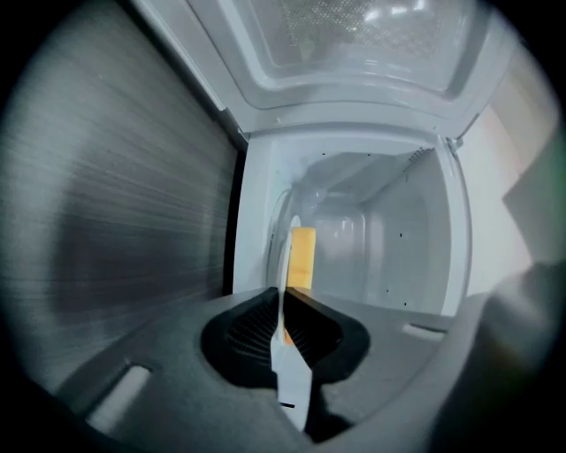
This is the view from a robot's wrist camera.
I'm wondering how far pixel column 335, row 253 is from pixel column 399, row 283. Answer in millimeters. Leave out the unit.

170

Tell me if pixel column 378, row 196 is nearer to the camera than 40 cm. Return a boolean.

true

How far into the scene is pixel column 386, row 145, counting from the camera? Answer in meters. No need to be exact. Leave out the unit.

0.11

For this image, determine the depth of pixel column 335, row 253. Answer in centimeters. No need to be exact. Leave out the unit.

33

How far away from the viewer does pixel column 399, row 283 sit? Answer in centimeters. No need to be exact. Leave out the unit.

18

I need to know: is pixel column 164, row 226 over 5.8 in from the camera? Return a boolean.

false

